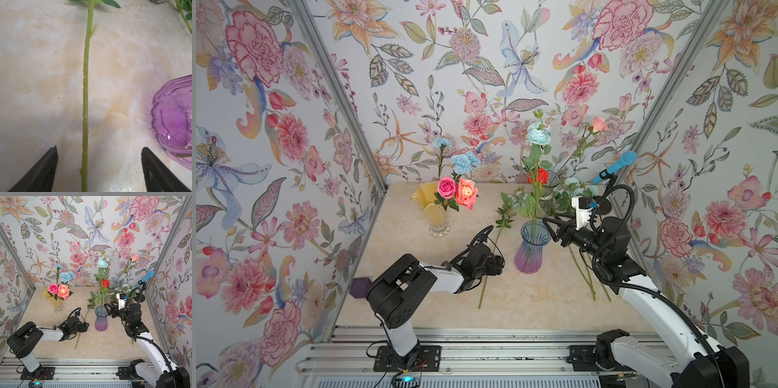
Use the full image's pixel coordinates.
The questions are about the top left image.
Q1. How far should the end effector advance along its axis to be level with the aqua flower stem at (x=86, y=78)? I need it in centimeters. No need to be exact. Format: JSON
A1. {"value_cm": 6}

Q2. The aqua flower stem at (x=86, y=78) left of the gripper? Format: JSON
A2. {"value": true}

